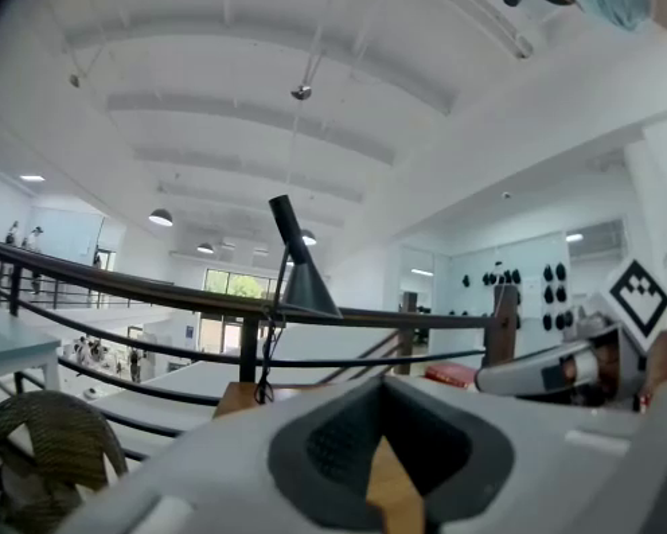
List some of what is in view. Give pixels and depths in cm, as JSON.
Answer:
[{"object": "lamp", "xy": [297, 272], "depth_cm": 48.5}]

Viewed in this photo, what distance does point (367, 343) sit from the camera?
2.352 m

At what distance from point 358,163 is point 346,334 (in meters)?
3.115

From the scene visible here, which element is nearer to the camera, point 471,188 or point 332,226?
point 471,188

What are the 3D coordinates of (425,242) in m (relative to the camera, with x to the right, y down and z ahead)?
(1.896, -0.525, 3.907)

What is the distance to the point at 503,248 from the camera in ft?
9.268

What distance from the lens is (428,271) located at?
420.9 centimetres

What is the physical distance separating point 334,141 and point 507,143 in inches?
102.29

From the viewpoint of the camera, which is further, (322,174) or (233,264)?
(233,264)

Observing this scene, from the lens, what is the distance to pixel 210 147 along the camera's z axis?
11.597 feet

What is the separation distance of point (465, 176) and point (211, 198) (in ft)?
18.131

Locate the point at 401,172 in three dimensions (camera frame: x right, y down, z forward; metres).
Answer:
(1.117, -1.643, 3.186)

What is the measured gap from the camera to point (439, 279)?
4.000m

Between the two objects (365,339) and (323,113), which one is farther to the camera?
(323,113)

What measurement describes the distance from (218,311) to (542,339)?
3795 mm

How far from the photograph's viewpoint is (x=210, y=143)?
11.202 feet

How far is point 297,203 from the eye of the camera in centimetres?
508.3

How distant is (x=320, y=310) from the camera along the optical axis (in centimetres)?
46.0
